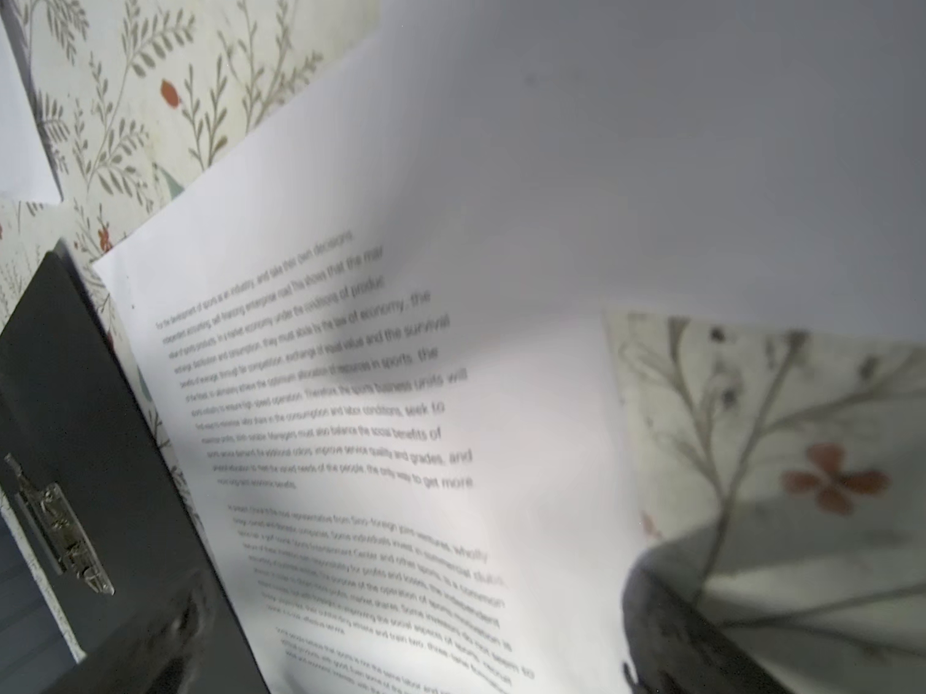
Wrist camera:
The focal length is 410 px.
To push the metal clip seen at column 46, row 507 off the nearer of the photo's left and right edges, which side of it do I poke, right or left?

Right.

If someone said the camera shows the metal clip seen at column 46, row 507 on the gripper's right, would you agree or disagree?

Disagree.

